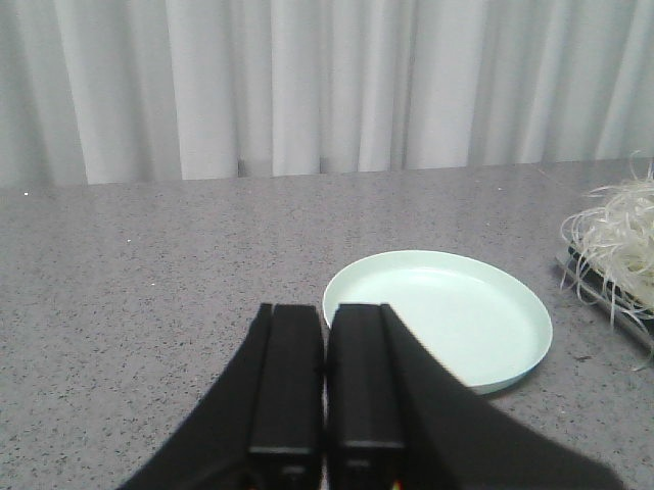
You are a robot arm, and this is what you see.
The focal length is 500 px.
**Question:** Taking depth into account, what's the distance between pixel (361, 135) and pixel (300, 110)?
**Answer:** 4in.

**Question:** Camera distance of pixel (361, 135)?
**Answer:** 31in.

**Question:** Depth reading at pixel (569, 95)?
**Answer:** 32in.

